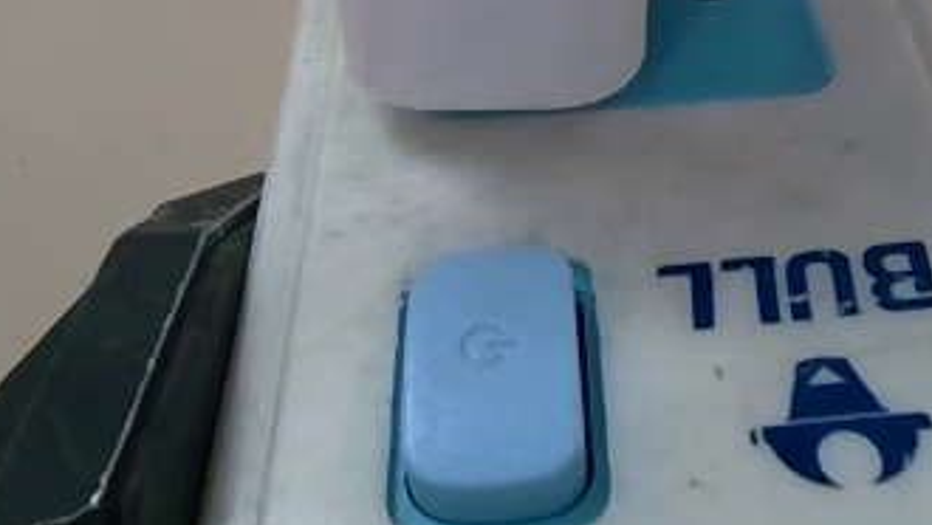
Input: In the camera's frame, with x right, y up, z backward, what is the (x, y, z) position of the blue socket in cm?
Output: 1.7, 0.8, -9.4
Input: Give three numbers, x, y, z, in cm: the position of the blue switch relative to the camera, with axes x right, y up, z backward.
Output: -0.3, -1.7, -6.8
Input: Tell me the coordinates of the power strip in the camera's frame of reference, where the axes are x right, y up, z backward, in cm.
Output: 2.2, -1.6, -6.9
